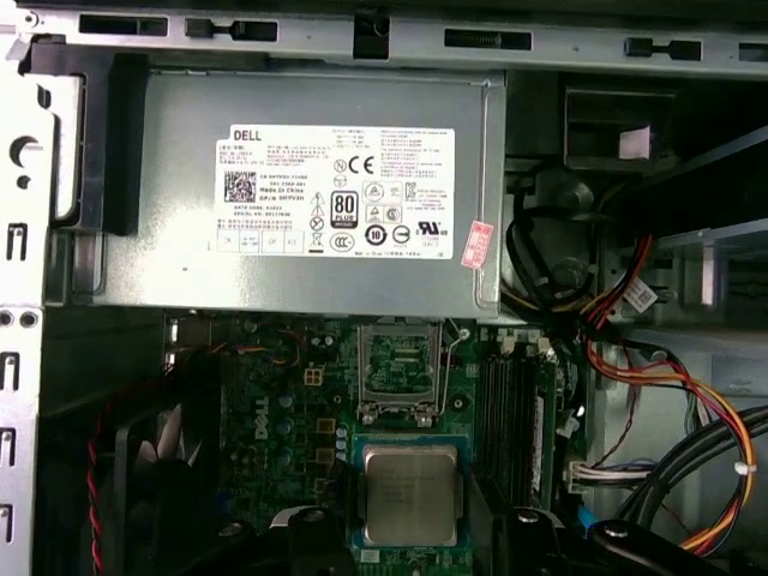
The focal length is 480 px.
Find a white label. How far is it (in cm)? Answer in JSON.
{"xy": [325, 193], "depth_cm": 15.5}
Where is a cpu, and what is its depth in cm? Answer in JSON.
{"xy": [411, 492], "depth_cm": 15.1}
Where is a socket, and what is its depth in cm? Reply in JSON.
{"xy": [402, 366], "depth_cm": 29.7}
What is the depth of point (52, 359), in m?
0.16
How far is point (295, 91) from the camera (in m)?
0.15
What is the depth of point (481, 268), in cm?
15.5
